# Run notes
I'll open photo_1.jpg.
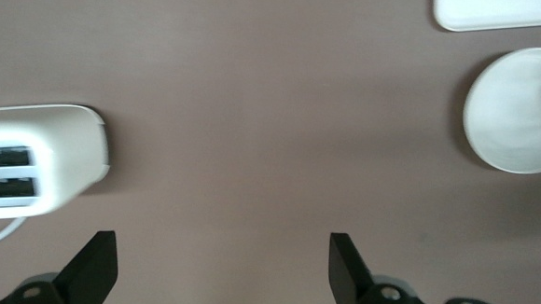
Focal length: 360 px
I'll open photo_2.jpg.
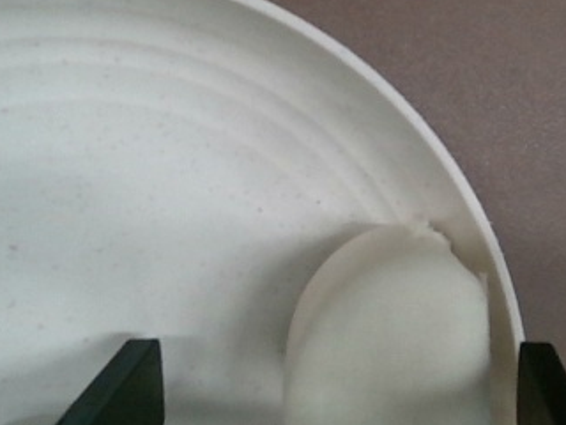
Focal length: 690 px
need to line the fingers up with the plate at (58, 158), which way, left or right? left
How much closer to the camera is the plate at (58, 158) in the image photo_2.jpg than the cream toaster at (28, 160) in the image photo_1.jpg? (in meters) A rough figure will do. 0.33 m
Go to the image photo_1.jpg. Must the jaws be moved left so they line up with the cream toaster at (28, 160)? yep
